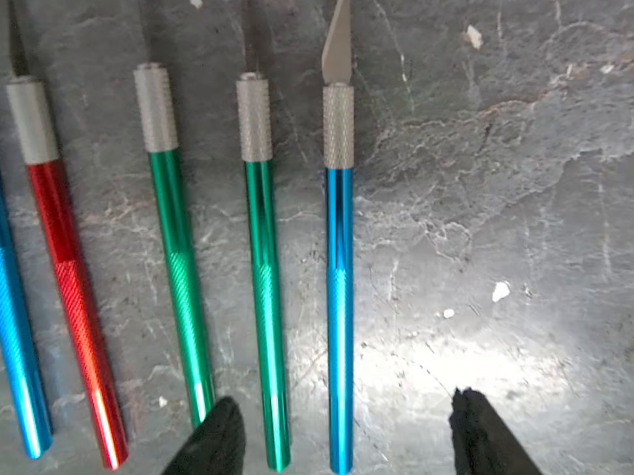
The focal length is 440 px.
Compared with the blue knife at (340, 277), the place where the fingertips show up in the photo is lower.
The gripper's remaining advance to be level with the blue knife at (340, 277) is 36mm.
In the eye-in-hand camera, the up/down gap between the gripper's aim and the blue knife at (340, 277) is 9mm up.
